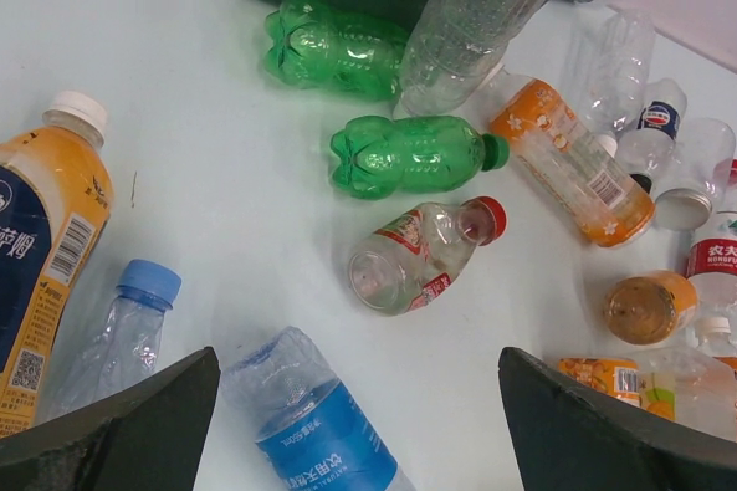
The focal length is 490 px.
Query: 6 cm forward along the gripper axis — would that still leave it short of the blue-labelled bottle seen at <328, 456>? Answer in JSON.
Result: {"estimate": false}
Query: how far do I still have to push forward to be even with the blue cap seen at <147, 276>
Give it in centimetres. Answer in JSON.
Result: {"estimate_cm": 10.7}
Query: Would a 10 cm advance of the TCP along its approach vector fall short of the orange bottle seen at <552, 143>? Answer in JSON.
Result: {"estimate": true}
